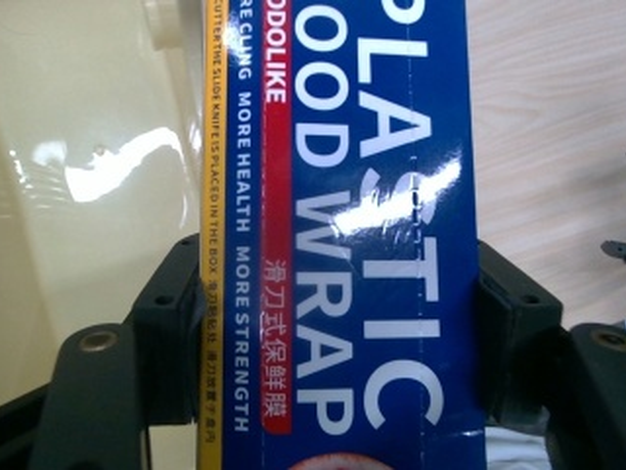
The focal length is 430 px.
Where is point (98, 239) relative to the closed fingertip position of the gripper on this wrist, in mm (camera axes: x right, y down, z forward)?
(-175, -4, 217)

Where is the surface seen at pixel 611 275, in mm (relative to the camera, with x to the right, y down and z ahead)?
(321, 43, 479)

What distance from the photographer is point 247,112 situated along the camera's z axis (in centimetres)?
8.3

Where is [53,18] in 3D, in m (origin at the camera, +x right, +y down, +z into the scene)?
(-0.202, -0.169, 0.316)

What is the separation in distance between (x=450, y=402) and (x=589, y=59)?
1.649 ft

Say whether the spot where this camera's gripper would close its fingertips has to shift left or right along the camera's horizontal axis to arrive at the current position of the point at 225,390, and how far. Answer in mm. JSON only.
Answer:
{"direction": "left", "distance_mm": 17}

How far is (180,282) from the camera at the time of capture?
75 mm

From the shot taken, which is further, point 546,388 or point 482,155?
point 482,155

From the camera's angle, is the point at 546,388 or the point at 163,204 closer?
the point at 546,388

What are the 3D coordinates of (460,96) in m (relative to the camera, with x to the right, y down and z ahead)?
(0.030, -0.028, 0.089)

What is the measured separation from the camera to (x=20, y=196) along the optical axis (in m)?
0.312

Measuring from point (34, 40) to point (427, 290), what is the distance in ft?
1.207

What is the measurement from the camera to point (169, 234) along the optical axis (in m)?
0.347

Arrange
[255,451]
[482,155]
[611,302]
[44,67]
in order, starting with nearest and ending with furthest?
[255,451] → [44,67] → [482,155] → [611,302]

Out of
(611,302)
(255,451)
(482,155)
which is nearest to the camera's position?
(255,451)

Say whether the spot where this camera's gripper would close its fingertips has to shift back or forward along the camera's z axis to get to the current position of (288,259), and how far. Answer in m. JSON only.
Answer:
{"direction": "back", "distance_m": 0.034}

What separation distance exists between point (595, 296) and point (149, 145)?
1.566 feet

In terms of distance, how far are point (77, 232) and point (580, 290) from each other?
49.5 cm

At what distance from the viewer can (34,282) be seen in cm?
31.1

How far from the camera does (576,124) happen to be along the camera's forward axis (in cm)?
45.5

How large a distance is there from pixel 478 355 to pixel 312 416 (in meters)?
0.033

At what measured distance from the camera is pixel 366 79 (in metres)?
0.087

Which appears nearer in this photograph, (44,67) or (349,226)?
(349,226)

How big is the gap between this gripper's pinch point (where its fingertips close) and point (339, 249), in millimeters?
33

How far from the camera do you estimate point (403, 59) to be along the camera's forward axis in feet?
0.290

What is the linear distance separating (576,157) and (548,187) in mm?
45

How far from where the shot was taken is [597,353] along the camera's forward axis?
0.066 meters
